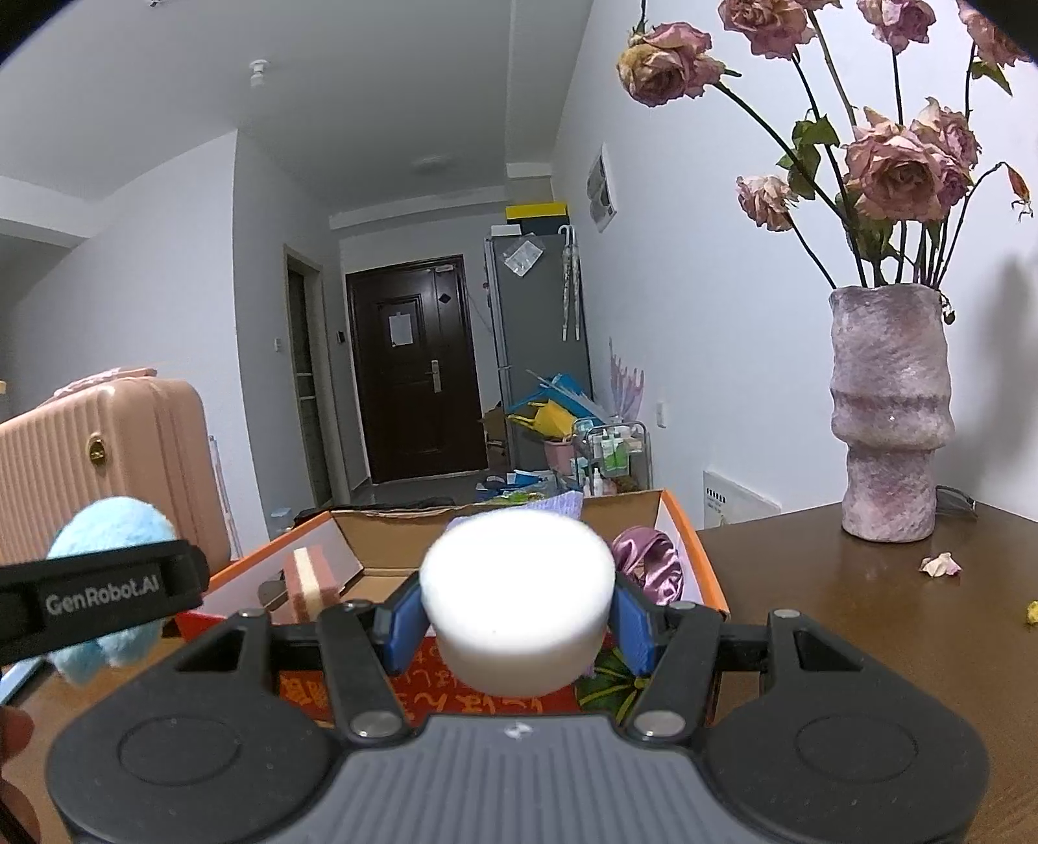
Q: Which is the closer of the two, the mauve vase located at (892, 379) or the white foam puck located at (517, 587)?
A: The white foam puck.
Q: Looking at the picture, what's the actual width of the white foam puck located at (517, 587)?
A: 1.9 inches.
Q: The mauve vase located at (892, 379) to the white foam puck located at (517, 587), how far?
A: 15.7 inches.
